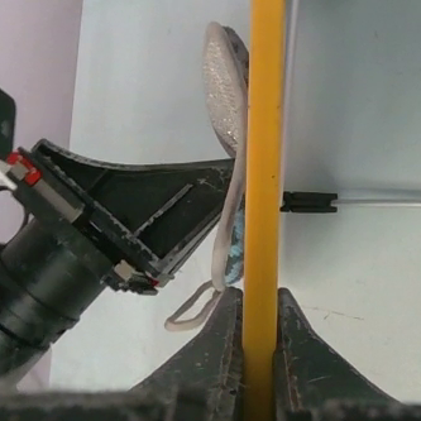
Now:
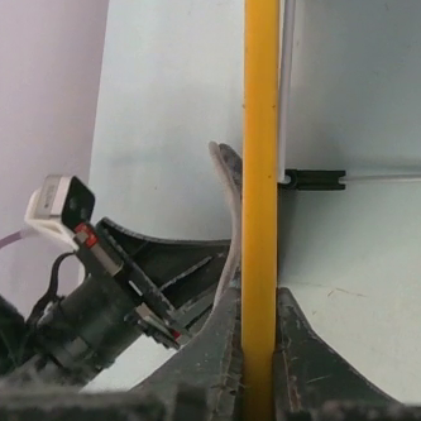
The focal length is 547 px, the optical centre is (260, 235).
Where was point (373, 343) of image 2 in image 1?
[372, 365]
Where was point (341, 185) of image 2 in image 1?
[334, 208]
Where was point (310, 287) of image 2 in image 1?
[305, 310]
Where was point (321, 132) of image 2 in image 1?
[312, 156]
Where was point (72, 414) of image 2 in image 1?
on the gripper
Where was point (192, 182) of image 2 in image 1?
hidden
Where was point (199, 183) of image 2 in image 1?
hidden
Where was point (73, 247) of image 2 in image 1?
moved
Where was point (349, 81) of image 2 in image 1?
[340, 106]
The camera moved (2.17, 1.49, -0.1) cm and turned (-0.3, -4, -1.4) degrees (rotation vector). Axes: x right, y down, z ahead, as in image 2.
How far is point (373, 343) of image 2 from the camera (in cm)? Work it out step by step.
In image 1: (372, 365)
Lens distortion: small
Corrected for the turn = (372, 365) rotated by (0.3, 4, 1.4) degrees = (409, 367)
Parallax in x = 409 − 373 = 36 px
Pixels from centre = 409 − 260 = 149 px
Depth = (focal length × move right − pixels from centre × move ahead) / parallax = (547 × 2.17 − 149 × (-0.1)) / 36 = (1186.99 − (-14.9)) / 36 = 1201.89 / 36 = 33.4 cm
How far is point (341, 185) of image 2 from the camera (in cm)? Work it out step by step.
In image 1: (334, 208)
Lens distortion: small
Corrected for the turn = (334, 208) rotated by (0.3, 4, 1.4) degrees = (374, 207)
Parallax in x = 374 − 341 = 33 px
Pixels from centre = 374 − 260 = 114 px
Depth = (focal length × move right − pixels from centre × move ahead) / parallax = (547 × 2.17 − 114 × (-0.1)) / 33 = (1186.99 − (-11.4)) / 33 = 1198.39 / 33 = 36.3 cm
